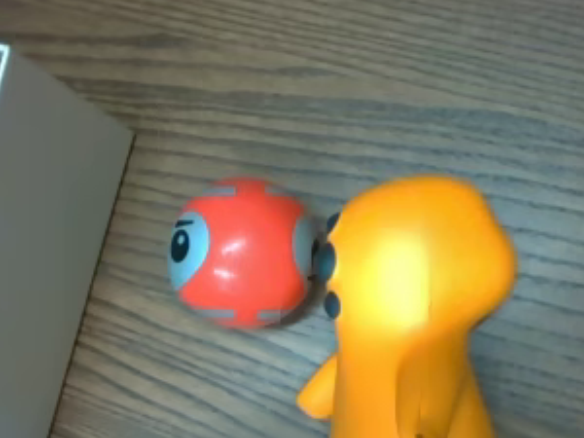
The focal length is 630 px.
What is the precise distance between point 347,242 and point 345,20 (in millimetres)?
126

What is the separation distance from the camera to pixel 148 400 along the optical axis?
280 millimetres

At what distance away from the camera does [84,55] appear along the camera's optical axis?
0.321 meters

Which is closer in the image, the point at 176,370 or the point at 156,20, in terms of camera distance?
the point at 176,370

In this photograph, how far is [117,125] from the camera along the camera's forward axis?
0.956 ft

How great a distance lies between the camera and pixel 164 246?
292 mm

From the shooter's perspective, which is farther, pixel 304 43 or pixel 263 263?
pixel 304 43

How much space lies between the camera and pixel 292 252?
23.1 cm

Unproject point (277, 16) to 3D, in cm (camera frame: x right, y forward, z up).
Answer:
(-0.6, 30.2, 9.4)

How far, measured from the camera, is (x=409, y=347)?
7.86 inches

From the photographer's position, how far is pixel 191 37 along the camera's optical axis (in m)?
0.310

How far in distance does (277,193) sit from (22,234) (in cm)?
9.9

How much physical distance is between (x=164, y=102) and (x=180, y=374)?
0.128 meters

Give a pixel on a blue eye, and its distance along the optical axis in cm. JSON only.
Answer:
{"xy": [189, 250], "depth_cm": 23.0}

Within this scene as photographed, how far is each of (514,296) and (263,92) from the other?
0.472ft

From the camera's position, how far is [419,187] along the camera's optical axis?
218mm

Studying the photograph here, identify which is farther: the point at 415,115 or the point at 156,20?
the point at 156,20

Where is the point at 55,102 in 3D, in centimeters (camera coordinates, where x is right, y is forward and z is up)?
(-8.9, 24.7, 4.4)
